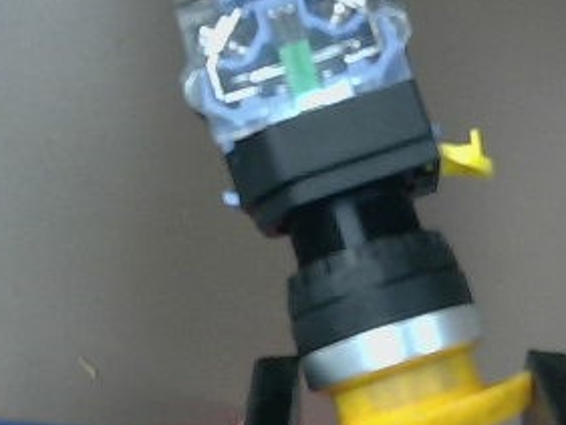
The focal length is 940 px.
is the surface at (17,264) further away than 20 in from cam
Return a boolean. false
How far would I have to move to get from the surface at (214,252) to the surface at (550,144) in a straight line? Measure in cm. The distance is about 9.6 cm.
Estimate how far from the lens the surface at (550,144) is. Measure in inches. The surface at (550,144) sits about 9.4 in away.
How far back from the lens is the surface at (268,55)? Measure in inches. It's roughly 5.7 in from the lens.
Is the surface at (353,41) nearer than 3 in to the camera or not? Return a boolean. false
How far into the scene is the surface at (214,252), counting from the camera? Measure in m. Close to 0.264 m.
